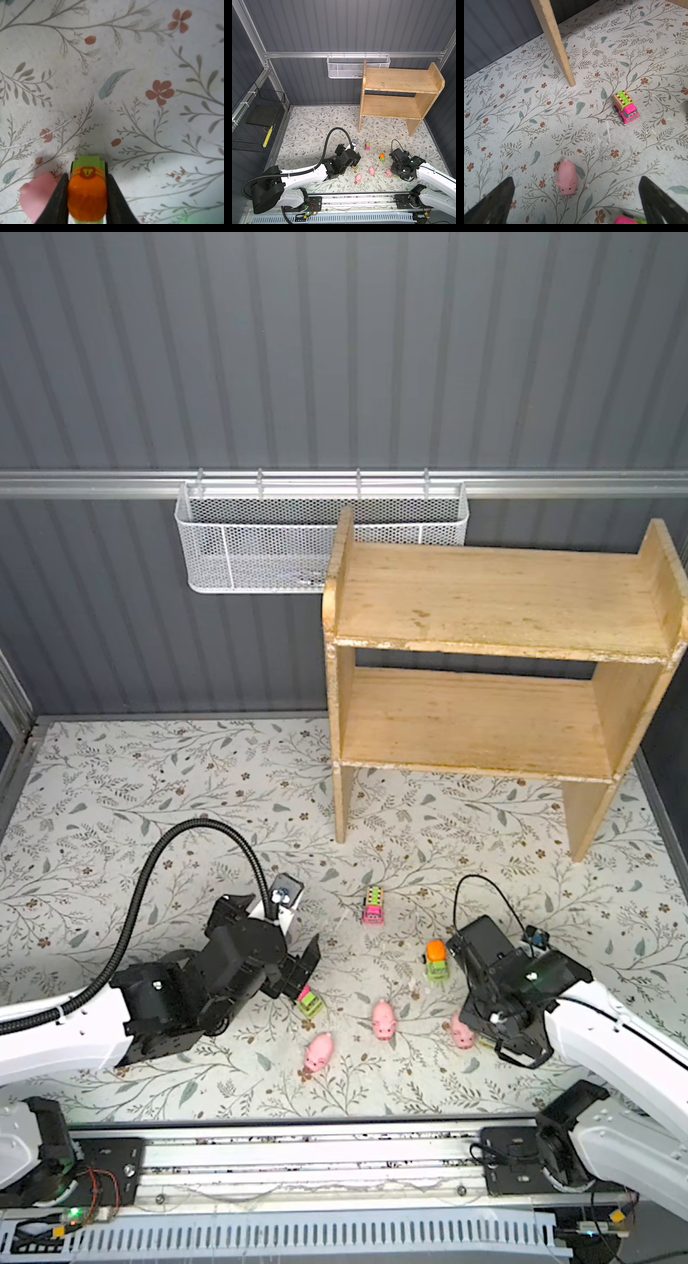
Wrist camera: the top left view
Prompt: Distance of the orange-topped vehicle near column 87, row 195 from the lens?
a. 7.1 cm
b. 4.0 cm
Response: a

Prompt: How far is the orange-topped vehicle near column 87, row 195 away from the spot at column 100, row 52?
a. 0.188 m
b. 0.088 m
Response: b

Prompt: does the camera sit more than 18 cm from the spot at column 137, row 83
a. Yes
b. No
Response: b

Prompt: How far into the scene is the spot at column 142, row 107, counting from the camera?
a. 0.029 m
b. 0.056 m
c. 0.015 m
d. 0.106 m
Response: d

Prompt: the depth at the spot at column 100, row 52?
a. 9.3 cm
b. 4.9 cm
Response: a

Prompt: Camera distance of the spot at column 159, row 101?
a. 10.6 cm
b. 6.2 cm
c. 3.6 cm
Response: a

